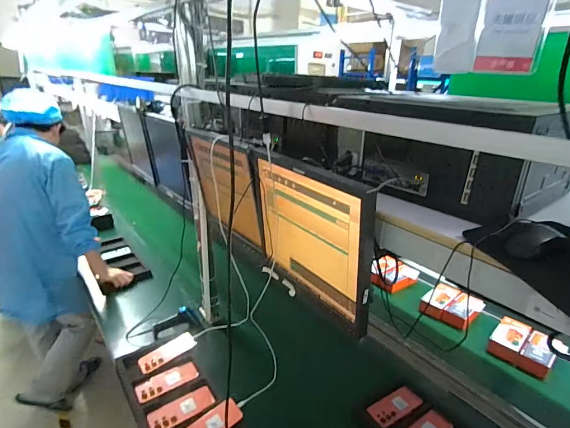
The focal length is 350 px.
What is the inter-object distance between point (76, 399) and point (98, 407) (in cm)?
39.5

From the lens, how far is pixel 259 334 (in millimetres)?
1196

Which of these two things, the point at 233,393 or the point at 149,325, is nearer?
the point at 233,393

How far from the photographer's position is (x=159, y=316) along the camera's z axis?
1510 millimetres

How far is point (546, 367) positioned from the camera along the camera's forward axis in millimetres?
1085

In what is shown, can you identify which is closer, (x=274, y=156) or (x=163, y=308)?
(x=274, y=156)

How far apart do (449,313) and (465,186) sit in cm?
98.6

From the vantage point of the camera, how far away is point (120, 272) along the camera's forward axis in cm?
172.7

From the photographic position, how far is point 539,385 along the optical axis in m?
1.112

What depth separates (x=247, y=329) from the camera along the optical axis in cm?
121.8

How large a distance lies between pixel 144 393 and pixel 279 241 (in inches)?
25.53

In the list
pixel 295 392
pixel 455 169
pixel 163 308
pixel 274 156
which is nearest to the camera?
pixel 455 169

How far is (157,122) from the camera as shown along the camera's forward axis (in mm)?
1520

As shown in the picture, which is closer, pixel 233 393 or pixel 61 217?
pixel 233 393

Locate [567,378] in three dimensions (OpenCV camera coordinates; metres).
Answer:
(0.968, 0.565, 1.083)

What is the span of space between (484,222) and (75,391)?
7.617 ft

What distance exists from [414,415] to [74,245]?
1.563m

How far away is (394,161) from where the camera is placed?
696mm

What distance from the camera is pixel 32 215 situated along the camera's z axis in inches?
66.04

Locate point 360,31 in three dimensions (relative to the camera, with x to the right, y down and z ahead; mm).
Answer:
(380, -886, 1766)

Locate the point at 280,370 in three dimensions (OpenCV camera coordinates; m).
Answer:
(-0.008, 0.506, 1.112)

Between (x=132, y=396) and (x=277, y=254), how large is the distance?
0.636 metres

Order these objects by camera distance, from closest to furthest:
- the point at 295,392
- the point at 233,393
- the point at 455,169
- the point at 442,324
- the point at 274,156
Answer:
1. the point at 455,169
2. the point at 274,156
3. the point at 295,392
4. the point at 233,393
5. the point at 442,324
